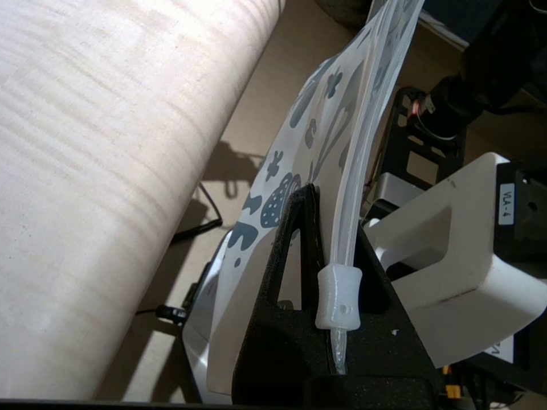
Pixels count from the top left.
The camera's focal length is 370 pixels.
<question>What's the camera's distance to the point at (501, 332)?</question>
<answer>About 31.3 cm.</answer>
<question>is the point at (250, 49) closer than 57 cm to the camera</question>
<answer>yep</answer>
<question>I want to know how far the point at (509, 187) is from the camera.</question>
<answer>Close to 29.4 cm.</answer>
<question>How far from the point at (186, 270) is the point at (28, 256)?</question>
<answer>83.8 cm</answer>
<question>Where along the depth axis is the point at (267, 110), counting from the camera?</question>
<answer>It's roughly 131.6 cm from the lens.</answer>
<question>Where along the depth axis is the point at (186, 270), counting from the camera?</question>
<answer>It's 102.5 cm away.</answer>
